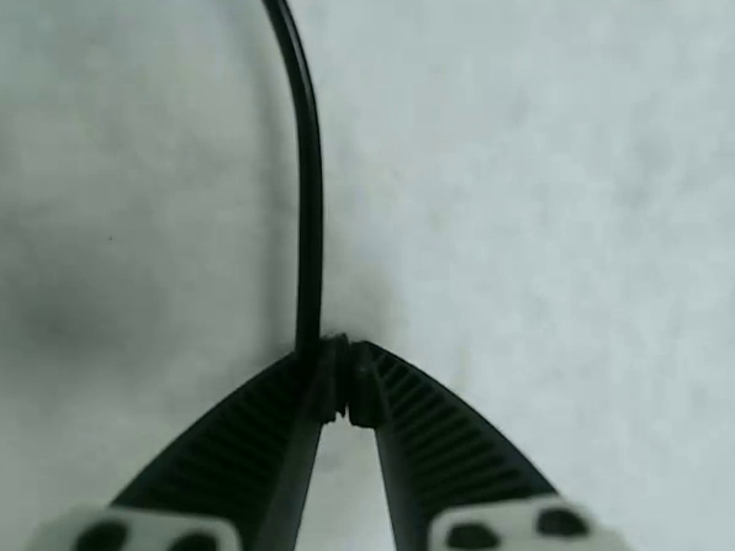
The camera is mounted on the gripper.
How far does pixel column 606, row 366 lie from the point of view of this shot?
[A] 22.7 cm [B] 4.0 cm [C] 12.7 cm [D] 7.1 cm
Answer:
C
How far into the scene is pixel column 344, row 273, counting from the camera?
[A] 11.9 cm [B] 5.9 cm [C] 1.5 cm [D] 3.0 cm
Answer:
A
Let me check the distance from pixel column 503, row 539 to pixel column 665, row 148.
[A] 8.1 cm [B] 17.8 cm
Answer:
A
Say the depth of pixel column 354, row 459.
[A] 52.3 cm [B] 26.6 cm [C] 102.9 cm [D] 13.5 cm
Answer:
D
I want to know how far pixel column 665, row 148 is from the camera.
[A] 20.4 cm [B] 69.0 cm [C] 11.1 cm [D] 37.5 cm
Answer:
C
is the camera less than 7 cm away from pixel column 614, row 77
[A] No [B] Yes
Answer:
A
